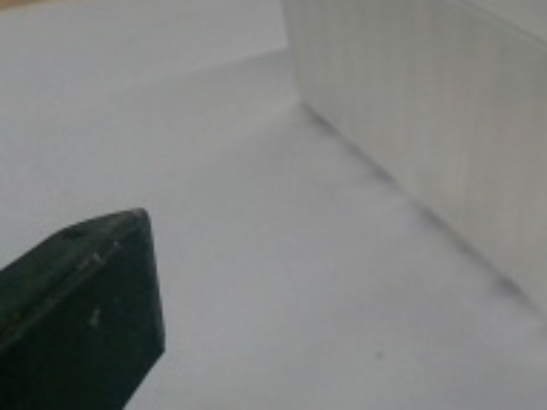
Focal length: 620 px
camera to the container at <537, 123> distance pls
Answer in a sentence.
=> The range from the camera to the container at <537, 123> is 0.159 m.
how far is the surface at <482, 328> from the surface at <143, 118> in real life
Answer in a sentence.
=> A straight line from the surface at <143, 118> to the surface at <482, 328> would be 0.194 m long.
is the surface at <143, 118> closer than 0.2 m to the camera
Write 1 for yes and 0 for no.
=> 0
What's the distance to the surface at <482, 328> from the camera position? Answer in a sentence.
=> The camera's distance to the surface at <482, 328> comes out to 0.196 m.
From this vantage point, how far off is the surface at <528, 254>? Answer in a sentence.
=> Seen from the camera, the surface at <528, 254> lies at a depth of 0.189 m.
Depth estimate for the surface at <243, 226>, please. Answer in a sentence.
=> Seen from the camera, the surface at <243, 226> lies at a depth of 0.248 m.
